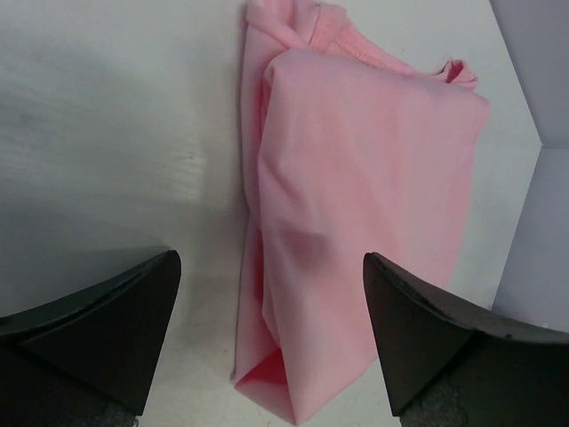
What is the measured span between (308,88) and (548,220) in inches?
27.75

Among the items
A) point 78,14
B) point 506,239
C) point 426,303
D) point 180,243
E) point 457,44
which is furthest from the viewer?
point 506,239

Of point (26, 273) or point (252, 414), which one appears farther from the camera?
point (252, 414)

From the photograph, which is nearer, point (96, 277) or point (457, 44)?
point (96, 277)

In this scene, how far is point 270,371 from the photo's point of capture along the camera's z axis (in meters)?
0.19

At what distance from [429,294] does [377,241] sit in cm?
12.5

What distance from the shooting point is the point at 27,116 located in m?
0.10

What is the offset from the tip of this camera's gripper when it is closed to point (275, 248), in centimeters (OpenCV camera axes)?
(0.2, -0.3, 1.3)

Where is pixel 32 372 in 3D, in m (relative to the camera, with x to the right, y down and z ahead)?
(-0.046, 0.028, 0.064)

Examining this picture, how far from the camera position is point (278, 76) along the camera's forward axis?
0.14m

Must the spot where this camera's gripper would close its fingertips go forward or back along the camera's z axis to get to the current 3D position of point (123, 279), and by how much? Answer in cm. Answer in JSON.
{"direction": "back", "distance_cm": 4.4}

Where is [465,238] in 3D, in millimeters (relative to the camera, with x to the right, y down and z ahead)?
(228, 27, 433)

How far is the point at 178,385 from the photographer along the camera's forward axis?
170 mm

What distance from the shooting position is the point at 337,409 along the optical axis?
11.54 inches

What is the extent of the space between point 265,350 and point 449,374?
0.14 m

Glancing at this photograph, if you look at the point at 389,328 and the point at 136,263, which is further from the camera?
the point at 136,263

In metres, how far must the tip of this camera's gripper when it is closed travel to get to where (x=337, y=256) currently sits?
0.05

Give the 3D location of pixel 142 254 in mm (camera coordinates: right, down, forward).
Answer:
(-57, 15, 142)

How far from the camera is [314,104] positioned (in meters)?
0.16

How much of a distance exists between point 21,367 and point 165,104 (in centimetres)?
10.1

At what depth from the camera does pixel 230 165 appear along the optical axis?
16.2 centimetres

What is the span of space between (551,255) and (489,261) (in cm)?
20.1

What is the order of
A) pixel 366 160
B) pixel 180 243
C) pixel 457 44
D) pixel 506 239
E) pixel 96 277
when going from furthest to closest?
pixel 506 239, pixel 457 44, pixel 366 160, pixel 180 243, pixel 96 277

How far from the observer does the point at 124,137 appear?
4.97 inches

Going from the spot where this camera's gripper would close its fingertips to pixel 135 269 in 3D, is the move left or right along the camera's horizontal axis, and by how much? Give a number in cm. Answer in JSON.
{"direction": "left", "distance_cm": 4.4}

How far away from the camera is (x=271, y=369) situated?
0.19 m

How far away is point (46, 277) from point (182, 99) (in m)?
0.08
